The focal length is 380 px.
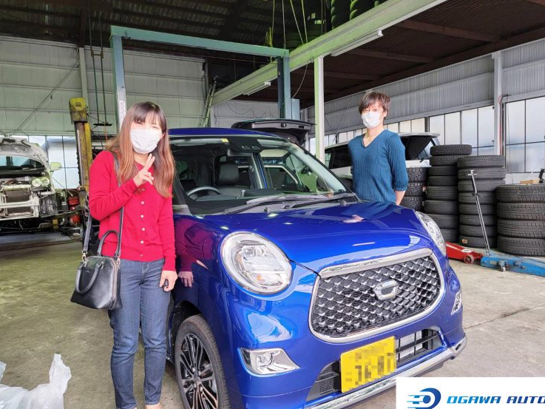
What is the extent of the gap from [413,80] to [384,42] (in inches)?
203

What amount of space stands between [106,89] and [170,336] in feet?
47.8

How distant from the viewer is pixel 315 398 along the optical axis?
145 centimetres

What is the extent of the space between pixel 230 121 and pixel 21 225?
34.6 feet

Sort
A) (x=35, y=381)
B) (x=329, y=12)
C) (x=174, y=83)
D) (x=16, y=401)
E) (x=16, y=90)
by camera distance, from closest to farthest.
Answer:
1. (x=16, y=401)
2. (x=35, y=381)
3. (x=329, y=12)
4. (x=16, y=90)
5. (x=174, y=83)

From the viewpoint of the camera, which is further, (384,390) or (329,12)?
(329,12)

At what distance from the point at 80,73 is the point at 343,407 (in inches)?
605

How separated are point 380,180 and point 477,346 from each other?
1.28 meters

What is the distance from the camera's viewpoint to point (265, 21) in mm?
14029

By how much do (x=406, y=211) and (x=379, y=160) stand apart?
0.78 m

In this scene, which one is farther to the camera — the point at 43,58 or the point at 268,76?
the point at 43,58

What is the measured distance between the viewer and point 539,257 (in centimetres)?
493

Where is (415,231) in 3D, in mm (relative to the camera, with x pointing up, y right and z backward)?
(-129, 676, -1830)

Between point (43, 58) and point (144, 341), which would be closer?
point (144, 341)

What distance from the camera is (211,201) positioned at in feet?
7.04

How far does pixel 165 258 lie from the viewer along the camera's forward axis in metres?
1.78

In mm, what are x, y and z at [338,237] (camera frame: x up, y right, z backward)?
(-139, 275, -1609)

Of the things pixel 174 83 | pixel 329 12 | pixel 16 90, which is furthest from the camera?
pixel 174 83

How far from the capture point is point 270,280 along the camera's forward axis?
1474mm

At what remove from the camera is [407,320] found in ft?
5.40

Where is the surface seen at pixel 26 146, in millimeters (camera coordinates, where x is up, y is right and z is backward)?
(1248, -5329, -8105)

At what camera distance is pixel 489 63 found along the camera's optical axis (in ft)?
38.6

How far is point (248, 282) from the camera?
1.47 metres
